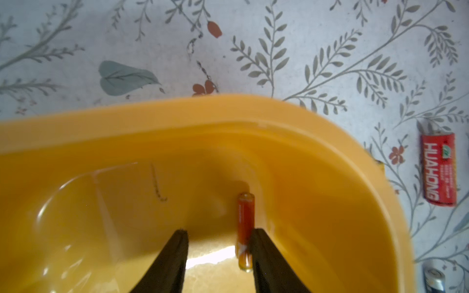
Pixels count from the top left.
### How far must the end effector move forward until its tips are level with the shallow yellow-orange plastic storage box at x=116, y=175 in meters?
0.008 metres

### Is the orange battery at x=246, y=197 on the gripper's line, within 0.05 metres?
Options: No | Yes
Yes

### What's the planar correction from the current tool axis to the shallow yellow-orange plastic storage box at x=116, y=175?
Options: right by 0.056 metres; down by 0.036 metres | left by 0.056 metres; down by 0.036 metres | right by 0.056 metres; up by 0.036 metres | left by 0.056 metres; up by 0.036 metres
left by 0.056 metres; up by 0.036 metres

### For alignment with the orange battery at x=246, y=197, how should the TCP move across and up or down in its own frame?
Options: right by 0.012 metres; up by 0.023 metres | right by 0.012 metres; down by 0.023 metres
right by 0.012 metres; up by 0.023 metres

